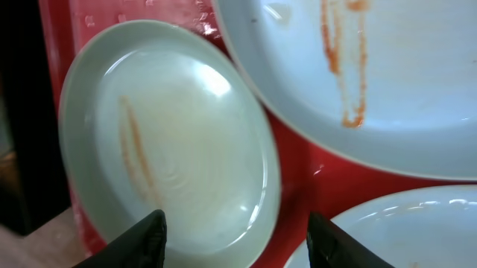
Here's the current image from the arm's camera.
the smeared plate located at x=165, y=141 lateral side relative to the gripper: left
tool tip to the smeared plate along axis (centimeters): 9.2
